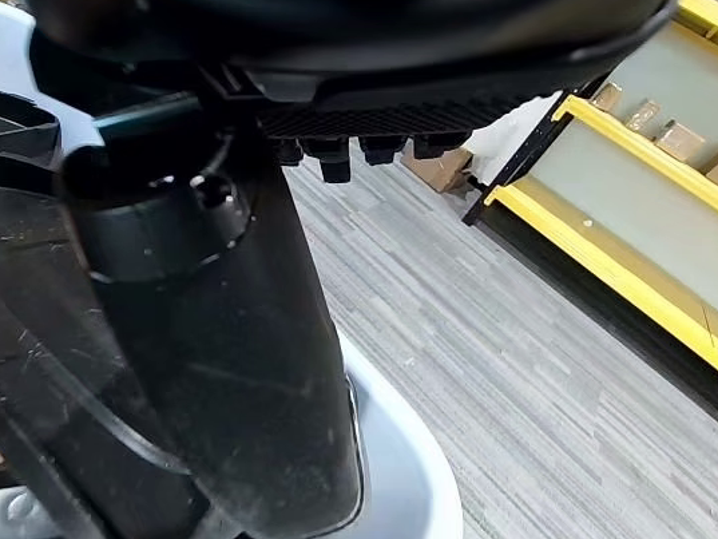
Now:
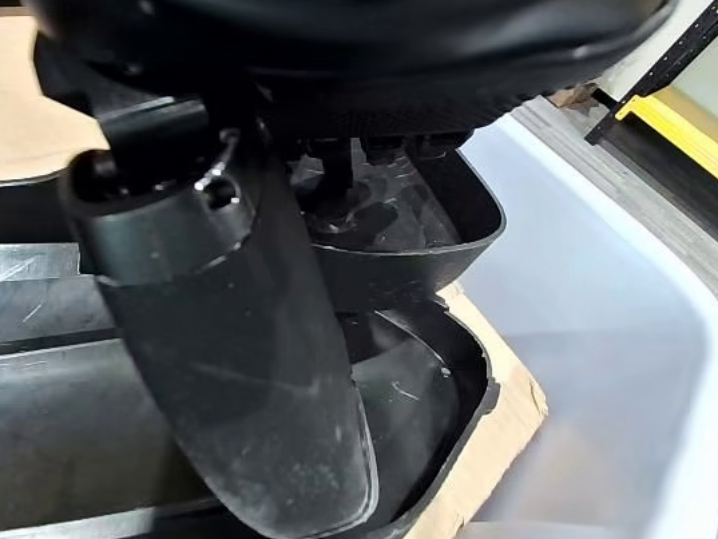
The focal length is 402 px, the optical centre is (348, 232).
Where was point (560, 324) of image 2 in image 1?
hidden
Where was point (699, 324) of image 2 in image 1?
[437, 491]
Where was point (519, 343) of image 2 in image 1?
hidden
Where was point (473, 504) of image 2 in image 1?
out of view
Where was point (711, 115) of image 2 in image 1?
[562, 199]
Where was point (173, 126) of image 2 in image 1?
on the gripper
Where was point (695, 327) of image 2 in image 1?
[434, 494]
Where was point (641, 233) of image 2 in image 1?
[399, 395]
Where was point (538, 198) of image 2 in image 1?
hidden
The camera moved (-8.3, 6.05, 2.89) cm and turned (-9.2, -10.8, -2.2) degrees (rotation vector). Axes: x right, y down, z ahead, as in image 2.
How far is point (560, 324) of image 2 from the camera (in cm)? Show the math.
In image 1: hidden, so can't triangulate
Depth: about 23.6 cm
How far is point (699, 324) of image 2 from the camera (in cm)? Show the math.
In image 1: (437, 491)
Lens distortion: small
Corrected for the turn = (437, 491) rotated by (9.2, 10.8, 2.2) degrees = (501, 423)
Parallax in x = 501 - 699 = -198 px
Pixels from centre = 501 - 348 = 153 px
Depth = (focal length * move right - pixels from centre * move ahead) / parallax = (402 * (-8.3) - 153 * 2.89) / (-198) = (-3336.6 - 442.17) / (-198) = -3778.77 / (-198) = 19.1 cm
